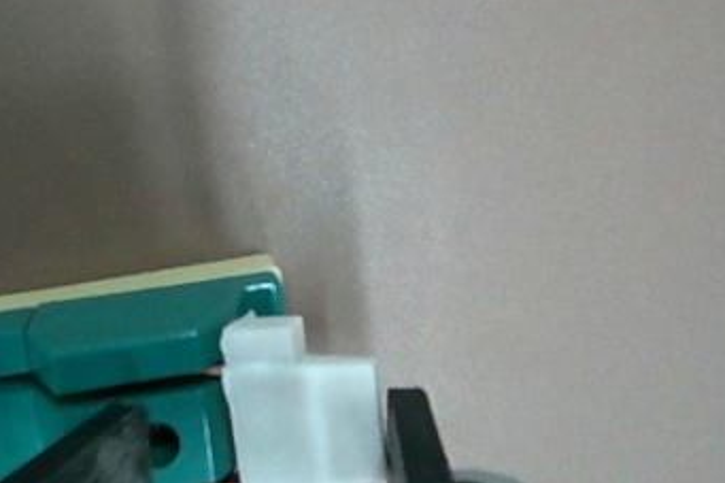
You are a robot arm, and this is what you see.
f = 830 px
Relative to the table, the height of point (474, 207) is 0.0 cm.
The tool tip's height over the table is 3.7 cm.
